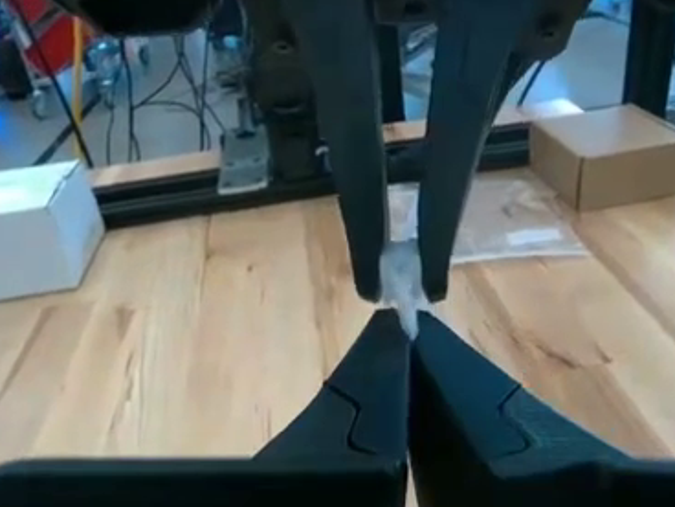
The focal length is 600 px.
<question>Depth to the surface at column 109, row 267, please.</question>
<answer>~21.0 in</answer>
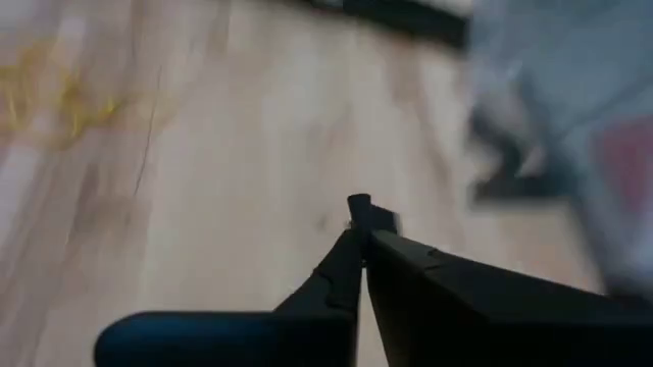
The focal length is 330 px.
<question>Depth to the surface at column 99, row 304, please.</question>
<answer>~7.7 in</answer>
